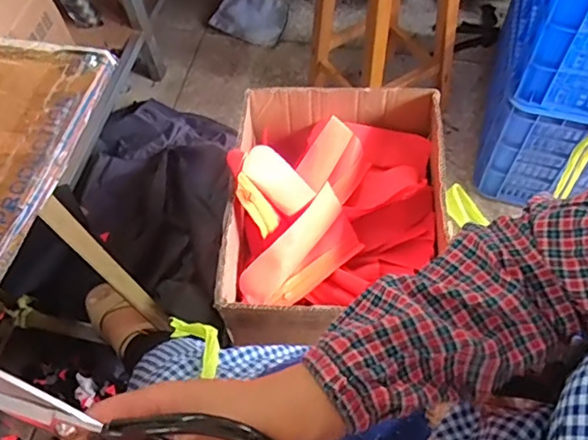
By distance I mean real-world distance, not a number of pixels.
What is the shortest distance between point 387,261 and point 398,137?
0.211 meters

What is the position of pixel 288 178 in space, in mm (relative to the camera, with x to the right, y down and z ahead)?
(-8, -60, 772)

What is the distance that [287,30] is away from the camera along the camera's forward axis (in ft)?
5.305

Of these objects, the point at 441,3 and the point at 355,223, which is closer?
the point at 355,223

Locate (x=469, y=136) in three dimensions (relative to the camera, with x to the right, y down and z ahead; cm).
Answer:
(43.6, -20.8, 132.4)

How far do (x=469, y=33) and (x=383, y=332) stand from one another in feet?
4.554

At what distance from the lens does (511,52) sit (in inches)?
42.48

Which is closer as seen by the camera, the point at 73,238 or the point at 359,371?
the point at 359,371

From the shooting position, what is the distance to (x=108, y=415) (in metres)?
0.282

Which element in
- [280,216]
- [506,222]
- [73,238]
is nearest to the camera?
[506,222]

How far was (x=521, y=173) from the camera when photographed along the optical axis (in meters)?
1.131

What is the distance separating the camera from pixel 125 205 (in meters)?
1.178

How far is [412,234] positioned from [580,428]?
0.629 meters

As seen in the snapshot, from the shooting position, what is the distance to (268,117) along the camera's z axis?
2.964 ft

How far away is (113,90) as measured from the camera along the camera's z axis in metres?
1.404

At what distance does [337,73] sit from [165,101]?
19.32 inches

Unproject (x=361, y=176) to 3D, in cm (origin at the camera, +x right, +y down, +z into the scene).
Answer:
(11.2, -7.2, 88.6)

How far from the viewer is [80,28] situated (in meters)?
1.305

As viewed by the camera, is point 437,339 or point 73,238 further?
point 73,238

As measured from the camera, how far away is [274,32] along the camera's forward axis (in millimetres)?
1539

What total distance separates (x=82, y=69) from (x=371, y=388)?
0.346 metres

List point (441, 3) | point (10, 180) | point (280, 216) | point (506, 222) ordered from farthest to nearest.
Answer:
point (441, 3), point (280, 216), point (10, 180), point (506, 222)

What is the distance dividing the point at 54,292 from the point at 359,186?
0.624m
